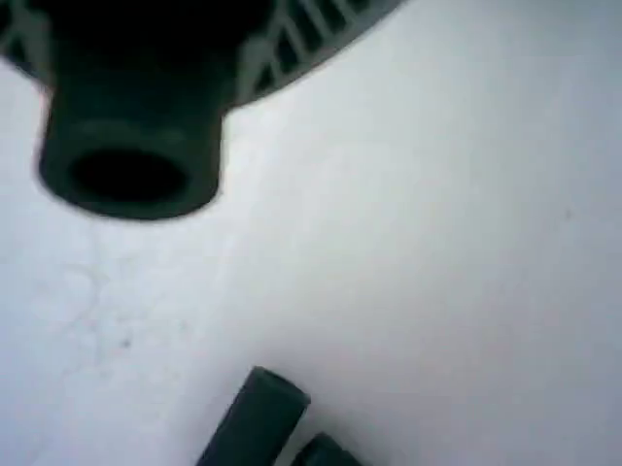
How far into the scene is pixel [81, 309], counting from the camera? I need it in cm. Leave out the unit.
26.4
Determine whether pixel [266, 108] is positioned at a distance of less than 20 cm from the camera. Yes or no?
No
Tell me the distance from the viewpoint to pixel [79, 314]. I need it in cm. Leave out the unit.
26.4
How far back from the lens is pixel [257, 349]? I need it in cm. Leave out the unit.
27.2
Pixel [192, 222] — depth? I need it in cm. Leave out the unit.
27.5
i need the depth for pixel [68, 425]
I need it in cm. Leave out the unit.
25.4
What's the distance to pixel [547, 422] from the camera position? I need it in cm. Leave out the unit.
28.4
